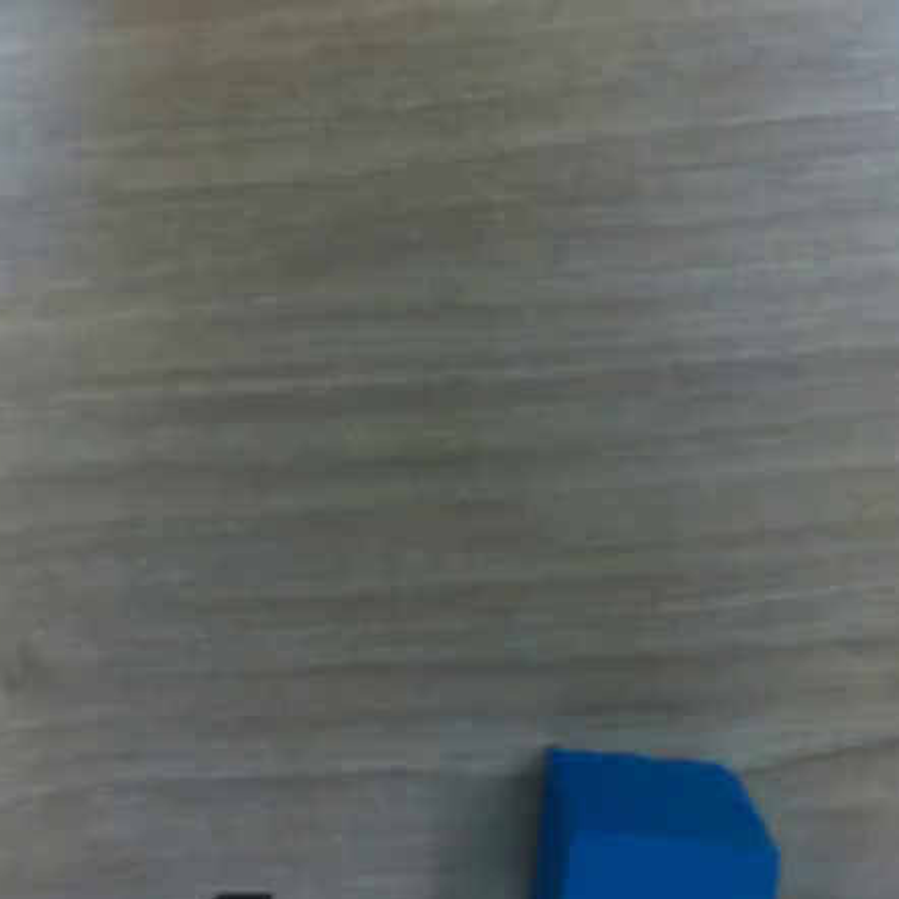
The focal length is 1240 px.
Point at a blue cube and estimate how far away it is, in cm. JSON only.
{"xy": [655, 853], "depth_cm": 14.9}
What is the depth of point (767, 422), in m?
0.165
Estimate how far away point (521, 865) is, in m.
0.177
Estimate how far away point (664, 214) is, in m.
0.162
